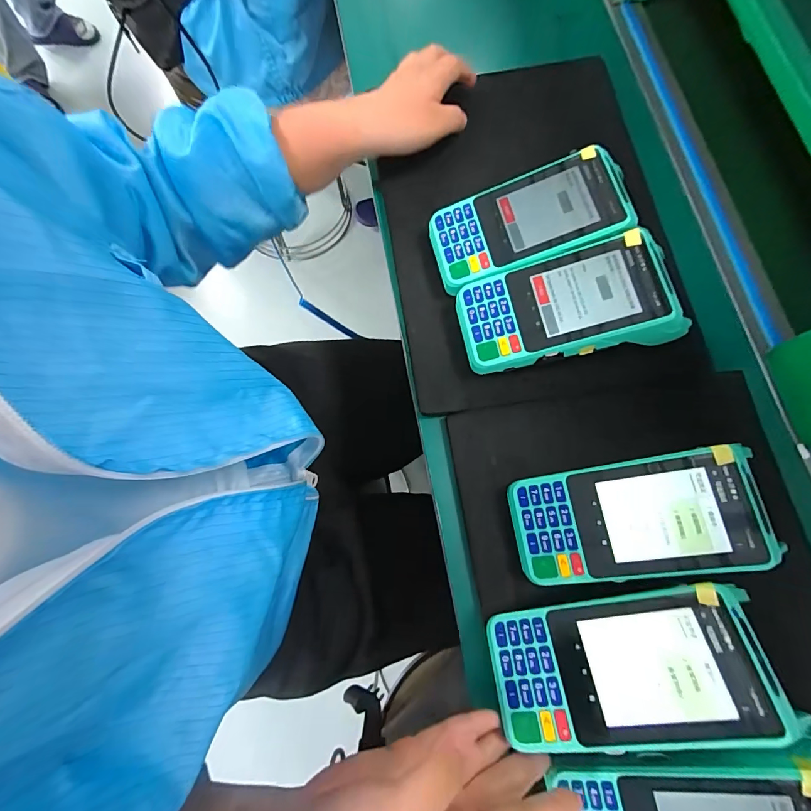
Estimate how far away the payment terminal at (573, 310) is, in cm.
30.7
